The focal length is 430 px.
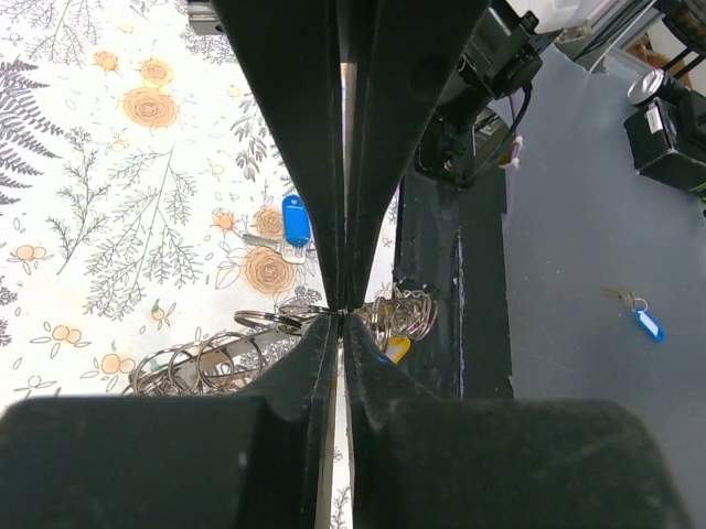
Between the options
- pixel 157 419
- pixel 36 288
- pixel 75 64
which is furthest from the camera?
pixel 75 64

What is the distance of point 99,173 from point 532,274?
41.1 centimetres

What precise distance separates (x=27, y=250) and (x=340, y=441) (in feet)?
0.952

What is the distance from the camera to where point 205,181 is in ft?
1.158

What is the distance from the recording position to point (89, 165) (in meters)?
0.322

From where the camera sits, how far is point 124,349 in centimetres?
28.4

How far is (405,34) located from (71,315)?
11.36 inches

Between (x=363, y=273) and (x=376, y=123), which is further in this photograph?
(x=363, y=273)

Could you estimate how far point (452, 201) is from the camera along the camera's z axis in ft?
1.477

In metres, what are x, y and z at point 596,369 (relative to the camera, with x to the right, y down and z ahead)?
(0.256, 0.103, 0.436)

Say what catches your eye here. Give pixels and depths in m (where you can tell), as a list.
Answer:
- coil (404,313)
- yellow key (397,348)
- blue tag (649,324): 0.490 m

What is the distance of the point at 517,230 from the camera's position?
18.52 inches

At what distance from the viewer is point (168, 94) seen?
372mm

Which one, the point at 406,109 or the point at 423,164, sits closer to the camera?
the point at 406,109

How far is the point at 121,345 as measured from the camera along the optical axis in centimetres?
28.4

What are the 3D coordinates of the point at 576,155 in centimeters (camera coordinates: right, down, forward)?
(30.8, -14.9, 56.9)

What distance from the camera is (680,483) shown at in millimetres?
419

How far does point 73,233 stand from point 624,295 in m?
0.554
